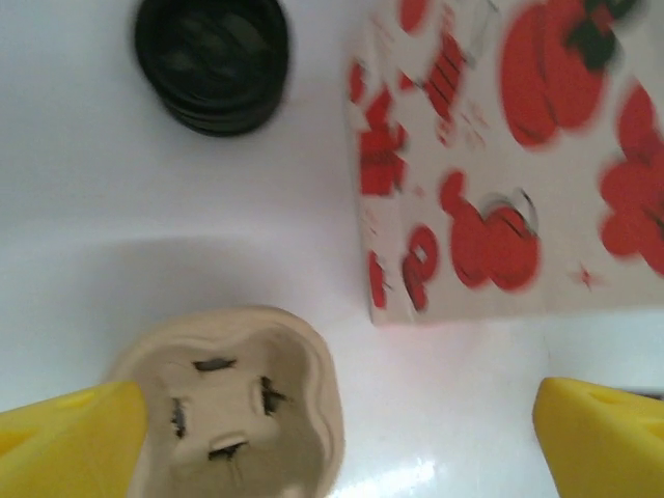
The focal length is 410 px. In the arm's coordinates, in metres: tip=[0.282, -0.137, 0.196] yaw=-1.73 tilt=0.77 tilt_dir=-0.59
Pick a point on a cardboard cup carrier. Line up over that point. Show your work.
Cardboard cup carrier: pixel (240, 406)
Going straight down, the gripper lands at: (240, 369)
Error right in the picture ~ 0.001 m
Error up in the picture ~ -0.020 m
Picture right, in the arm's axes = (cos(yaw), sin(yaw)) = (cos(-1.73), sin(-1.73)) = (-0.159, -0.987)
Picture up, in the arm's axes = (-sin(yaw), cos(yaw)) = (0.987, -0.159)
Move = error right * picture right + error up * picture up = 0.001 * (-0.159, -0.987) + (-0.020) * (0.987, -0.159) = (-0.020, 0.002) m
Target = tip + move = (0.282, -0.137) + (-0.020, 0.002) = (0.262, -0.135) m
Distance to move = sqrt((-0.020)**2 + 0.002**2) = 0.02010 m
Lined up to begin with (within 0.02 m)? 0.02010 >= 0.02, so no
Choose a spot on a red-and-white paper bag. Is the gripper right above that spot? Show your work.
Red-and-white paper bag: pixel (498, 176)
Going straight down, the gripper lands at: (240, 369)
Error right in the picture ~ 0.087 m
Error up in the picture ~ 0.081 m
Picture right, in the arm's axes = (cos(yaw), sin(yaw)) = (cos(-1.73), sin(-1.73)) = (-0.159, -0.987)
Picture up, in the arm's axes = (-sin(yaw), cos(yaw)) = (0.987, -0.159)
Move = error right * picture right + error up * picture up = 0.087 * (-0.159, -0.987) + 0.081 * (0.987, -0.159) = (0.066, -0.099) m
Target = tip + move = (0.282, -0.137) + (0.066, -0.099) = (0.348, -0.236) m
Distance to move = sqrt(0.066**2 + (-0.099)**2) = 0.119 m
Lined up (within 0.02 m)? 0.119 >= 0.02, so no
